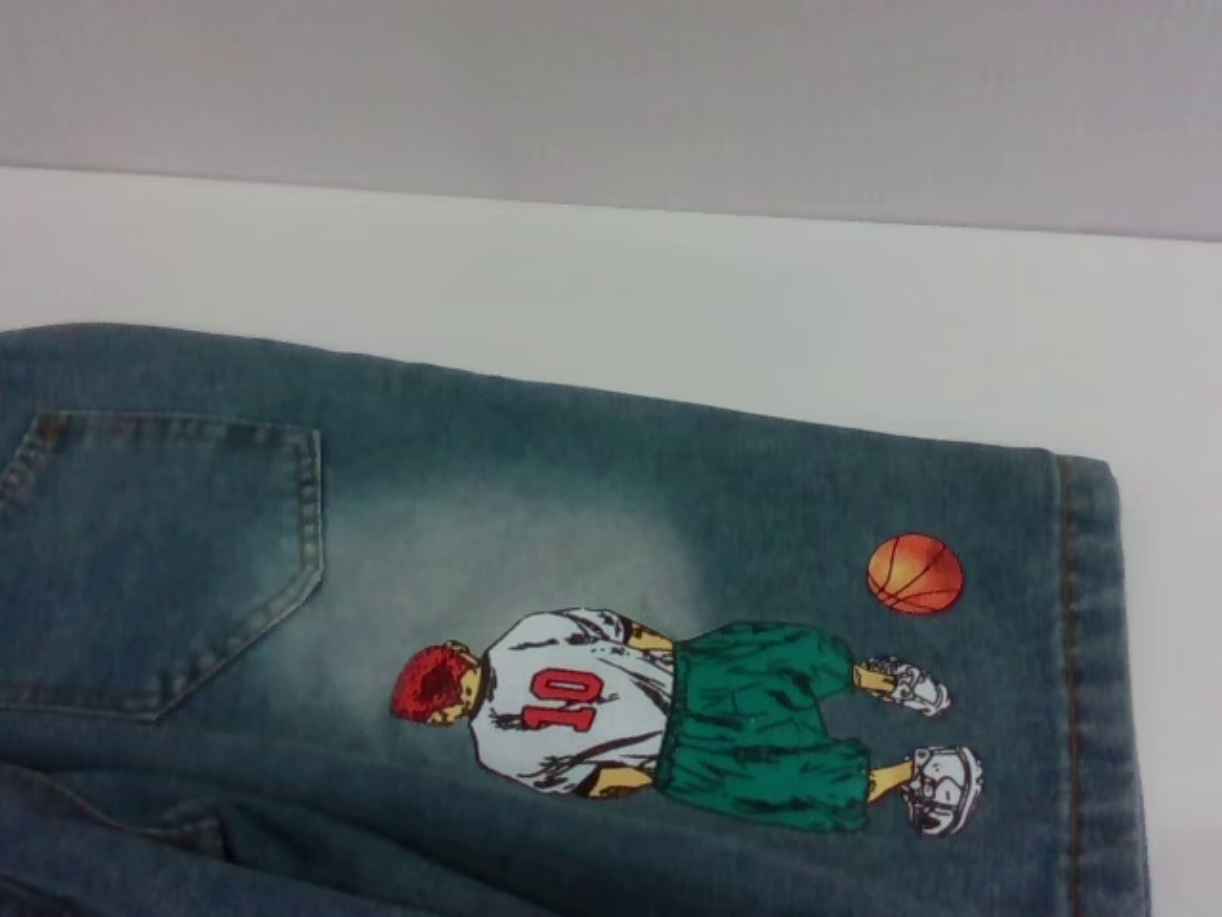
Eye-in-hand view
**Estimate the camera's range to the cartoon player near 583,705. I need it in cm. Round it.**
33 centimetres

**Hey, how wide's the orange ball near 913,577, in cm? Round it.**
3 centimetres

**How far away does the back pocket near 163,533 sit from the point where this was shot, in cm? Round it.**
39 centimetres

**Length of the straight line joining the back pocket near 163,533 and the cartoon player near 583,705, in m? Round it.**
0.16 metres

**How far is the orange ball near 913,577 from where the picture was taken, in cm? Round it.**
34 centimetres

